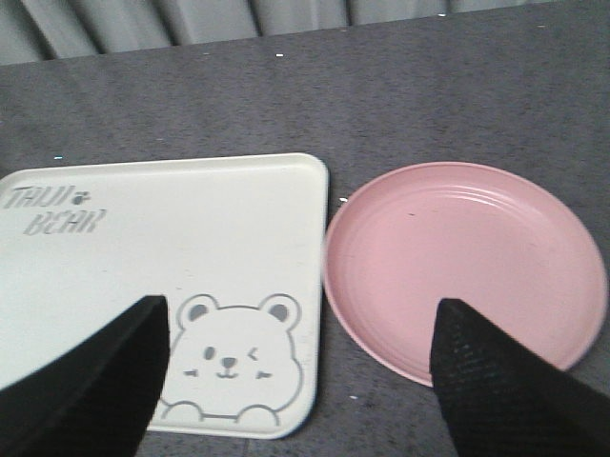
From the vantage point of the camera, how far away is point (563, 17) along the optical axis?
578 millimetres

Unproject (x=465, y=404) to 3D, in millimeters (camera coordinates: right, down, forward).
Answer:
(34, 40, 101)

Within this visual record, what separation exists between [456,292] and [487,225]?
7.0cm

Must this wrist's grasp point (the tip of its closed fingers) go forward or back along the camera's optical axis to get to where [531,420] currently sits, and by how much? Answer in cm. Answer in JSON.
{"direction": "back", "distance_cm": 4.6}

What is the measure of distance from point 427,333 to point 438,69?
1.107 feet

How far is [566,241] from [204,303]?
0.291 metres

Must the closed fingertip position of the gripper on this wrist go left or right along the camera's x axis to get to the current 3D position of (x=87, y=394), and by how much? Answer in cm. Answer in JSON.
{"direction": "left", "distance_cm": 3.5}

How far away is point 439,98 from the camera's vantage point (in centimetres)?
52.2

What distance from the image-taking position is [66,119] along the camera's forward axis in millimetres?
620

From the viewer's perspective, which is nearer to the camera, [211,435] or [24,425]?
[24,425]

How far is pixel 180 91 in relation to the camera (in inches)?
24.28

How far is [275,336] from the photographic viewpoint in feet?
1.216

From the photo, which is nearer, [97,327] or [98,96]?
[97,327]

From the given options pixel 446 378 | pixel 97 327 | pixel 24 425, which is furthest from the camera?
pixel 97 327

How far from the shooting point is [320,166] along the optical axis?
465 millimetres

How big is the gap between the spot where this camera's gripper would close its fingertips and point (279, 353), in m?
0.253

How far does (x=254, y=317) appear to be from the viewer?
38.4 centimetres

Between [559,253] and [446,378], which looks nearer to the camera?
[446,378]

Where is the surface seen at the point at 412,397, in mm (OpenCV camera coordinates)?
(74, 126, 329)

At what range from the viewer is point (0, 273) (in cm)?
46.2

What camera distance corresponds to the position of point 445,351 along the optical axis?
4.37 inches

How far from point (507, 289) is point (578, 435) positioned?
321mm

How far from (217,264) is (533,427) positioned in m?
0.367

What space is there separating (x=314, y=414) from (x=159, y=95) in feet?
1.497

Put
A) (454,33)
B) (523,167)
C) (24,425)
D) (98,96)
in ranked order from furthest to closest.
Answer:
(98,96)
(454,33)
(523,167)
(24,425)

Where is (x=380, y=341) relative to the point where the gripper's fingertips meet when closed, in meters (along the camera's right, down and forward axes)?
(0.055, 0.062, 0.225)

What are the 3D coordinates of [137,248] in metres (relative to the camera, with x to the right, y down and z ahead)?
(-0.159, 0.032, 0.451)
